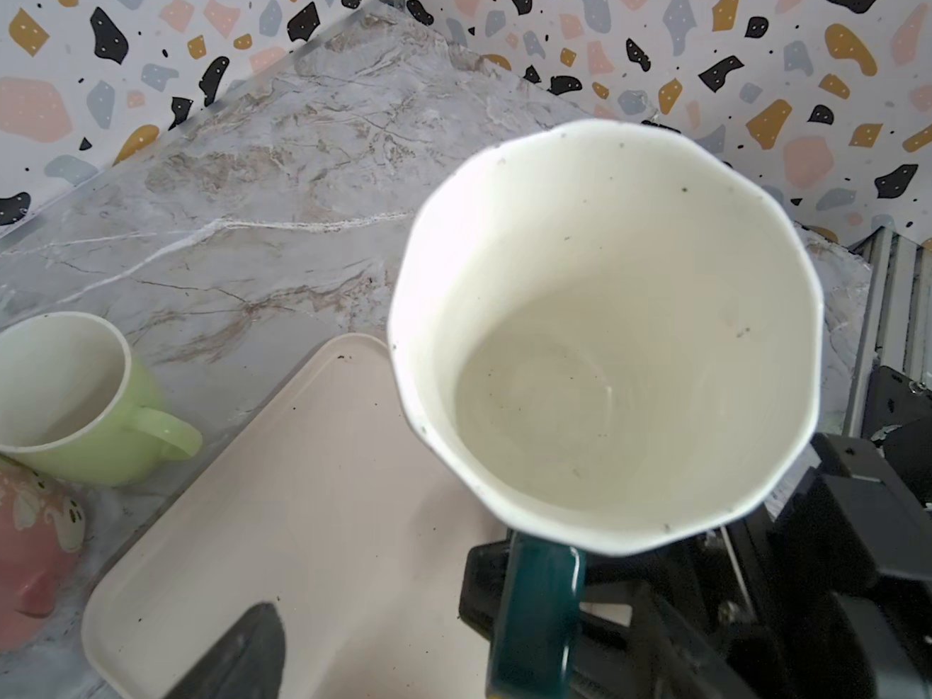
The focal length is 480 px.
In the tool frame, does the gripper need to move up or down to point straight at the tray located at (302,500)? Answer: You'd move down.
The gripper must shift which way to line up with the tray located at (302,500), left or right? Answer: Left, judging by the image.
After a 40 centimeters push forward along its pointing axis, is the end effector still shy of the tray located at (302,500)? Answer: no
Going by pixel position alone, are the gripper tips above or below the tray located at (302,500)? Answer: In the image, the gripper tips are below the tray located at (302,500).
